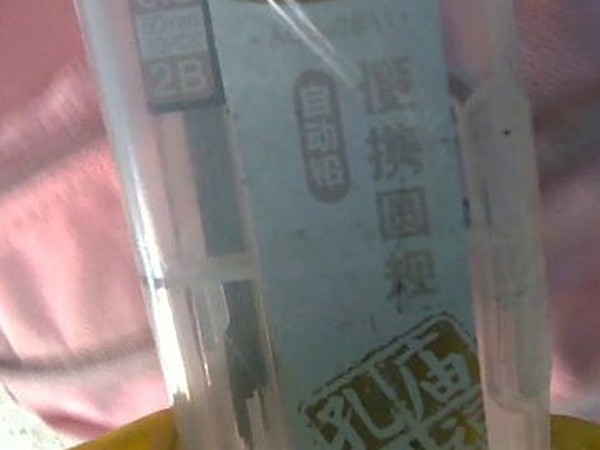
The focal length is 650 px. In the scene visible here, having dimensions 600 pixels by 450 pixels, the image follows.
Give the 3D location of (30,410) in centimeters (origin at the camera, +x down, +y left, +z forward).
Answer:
(8.5, 12.2, 31.0)

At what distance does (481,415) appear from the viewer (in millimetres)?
70

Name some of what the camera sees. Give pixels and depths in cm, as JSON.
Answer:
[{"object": "lead case", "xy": [326, 216], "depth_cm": 6.8}]

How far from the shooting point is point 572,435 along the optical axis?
0.258 ft

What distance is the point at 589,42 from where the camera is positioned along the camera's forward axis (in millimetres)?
181

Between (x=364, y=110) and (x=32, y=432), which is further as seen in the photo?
(x=32, y=432)

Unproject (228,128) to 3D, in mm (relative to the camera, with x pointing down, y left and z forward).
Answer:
(-10, 7, 70)

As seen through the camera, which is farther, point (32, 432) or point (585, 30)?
point (32, 432)

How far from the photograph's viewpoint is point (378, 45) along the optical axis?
6.3 cm

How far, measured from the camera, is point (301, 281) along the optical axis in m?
0.07

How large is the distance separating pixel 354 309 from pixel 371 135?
0.02 meters

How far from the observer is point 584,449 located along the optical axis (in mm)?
75

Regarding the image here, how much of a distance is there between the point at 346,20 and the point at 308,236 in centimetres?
2.2

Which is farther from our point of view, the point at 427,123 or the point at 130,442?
the point at 130,442

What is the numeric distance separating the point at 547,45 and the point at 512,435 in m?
0.14

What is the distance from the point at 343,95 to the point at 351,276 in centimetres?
1.9

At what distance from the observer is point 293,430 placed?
7.4 centimetres

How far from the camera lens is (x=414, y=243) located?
6.7 centimetres
